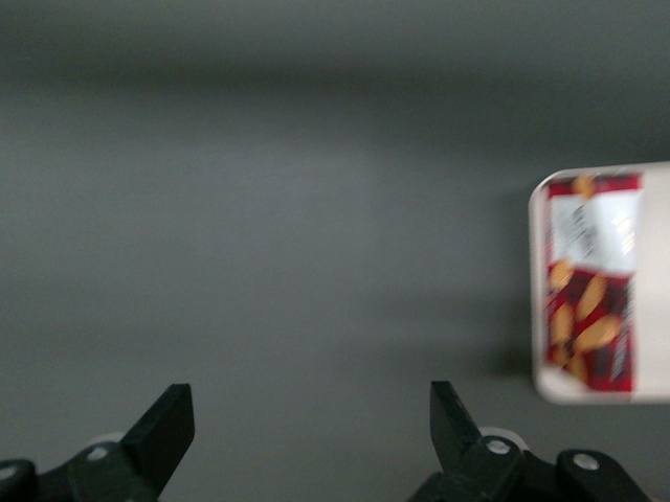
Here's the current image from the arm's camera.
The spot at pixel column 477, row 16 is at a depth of 45.6 centimetres.
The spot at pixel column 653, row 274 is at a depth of 46.0 centimetres.
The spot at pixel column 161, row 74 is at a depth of 50.3 centimetres.
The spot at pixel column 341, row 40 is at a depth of 47.5 centimetres.
